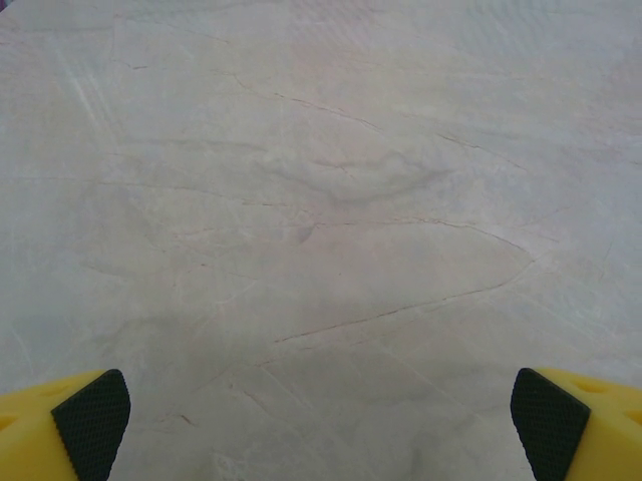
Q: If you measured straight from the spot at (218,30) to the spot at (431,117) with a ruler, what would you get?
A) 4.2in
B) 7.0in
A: B
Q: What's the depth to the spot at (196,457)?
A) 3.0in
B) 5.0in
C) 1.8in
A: B
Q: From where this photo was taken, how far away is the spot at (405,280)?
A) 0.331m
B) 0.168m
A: B
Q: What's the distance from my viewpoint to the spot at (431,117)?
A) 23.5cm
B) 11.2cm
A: A
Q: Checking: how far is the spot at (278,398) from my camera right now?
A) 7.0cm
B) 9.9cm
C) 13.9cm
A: C
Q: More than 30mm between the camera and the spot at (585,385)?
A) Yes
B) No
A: A
